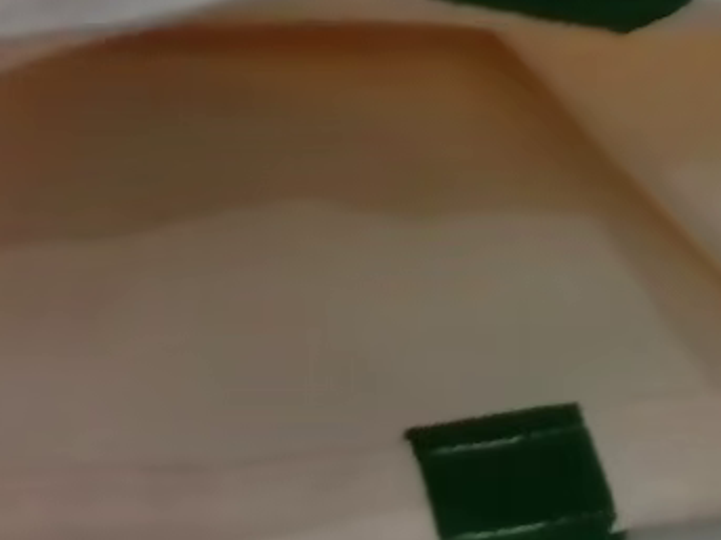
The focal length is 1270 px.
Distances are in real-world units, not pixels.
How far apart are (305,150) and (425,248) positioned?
1.73 inches

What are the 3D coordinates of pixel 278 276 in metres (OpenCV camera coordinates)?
(-0.018, 0.001, 0.273)

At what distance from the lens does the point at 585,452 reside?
23.9cm

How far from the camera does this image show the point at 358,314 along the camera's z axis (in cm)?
26.7

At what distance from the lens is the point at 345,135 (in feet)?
1.03

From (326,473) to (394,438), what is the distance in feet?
0.05

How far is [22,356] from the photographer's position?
0.817 ft

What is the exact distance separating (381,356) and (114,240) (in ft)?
0.22

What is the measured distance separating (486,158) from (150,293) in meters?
0.09

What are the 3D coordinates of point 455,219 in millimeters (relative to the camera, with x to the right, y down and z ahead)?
(22, -12, 293)

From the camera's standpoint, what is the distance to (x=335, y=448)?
0.24 m

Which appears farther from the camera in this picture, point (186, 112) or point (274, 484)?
point (186, 112)

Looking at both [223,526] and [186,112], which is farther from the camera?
[186,112]

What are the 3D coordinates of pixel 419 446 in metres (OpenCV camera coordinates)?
(0.011, 0.033, 0.237)

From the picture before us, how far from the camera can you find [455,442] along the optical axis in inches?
9.40

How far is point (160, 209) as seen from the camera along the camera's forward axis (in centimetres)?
28.7

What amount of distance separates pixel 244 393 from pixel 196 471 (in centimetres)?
2.2

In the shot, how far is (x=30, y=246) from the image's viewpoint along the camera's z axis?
0.27 metres

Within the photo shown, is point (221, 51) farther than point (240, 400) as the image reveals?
Yes

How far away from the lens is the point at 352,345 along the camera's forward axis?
0.849ft

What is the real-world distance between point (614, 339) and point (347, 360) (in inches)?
2.23
